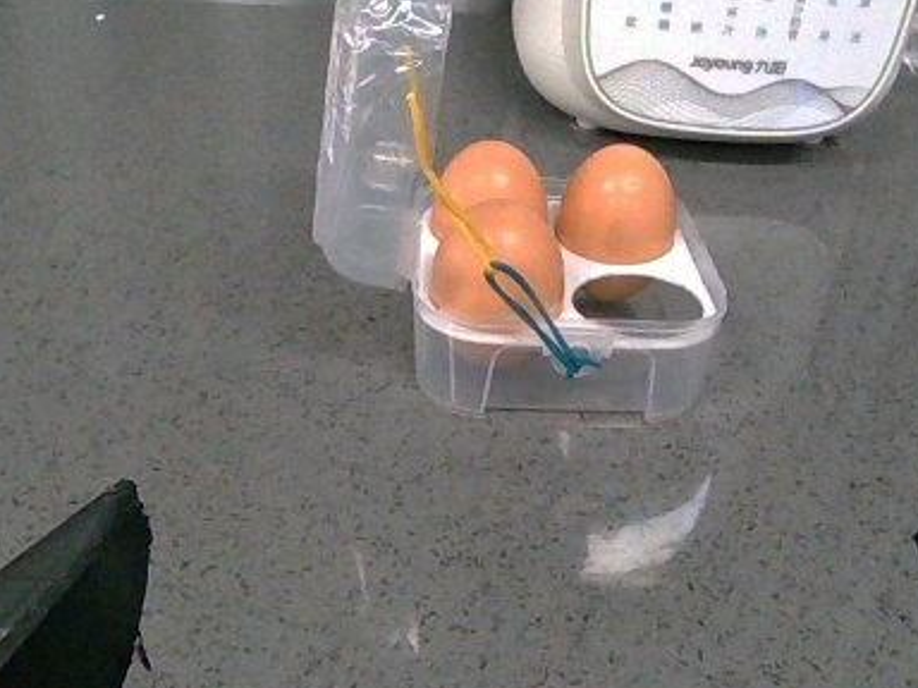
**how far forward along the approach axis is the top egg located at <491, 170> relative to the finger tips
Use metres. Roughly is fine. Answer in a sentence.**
Along where the gripper points, the separation between its tips and the top egg located at <491, 170> is 0.23 m.

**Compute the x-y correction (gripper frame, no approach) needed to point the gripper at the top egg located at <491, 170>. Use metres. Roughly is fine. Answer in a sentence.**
The sideways and vertical offset from the gripper's axis to the top egg located at <491, 170> is 0.01 m to the right and 0.05 m down.

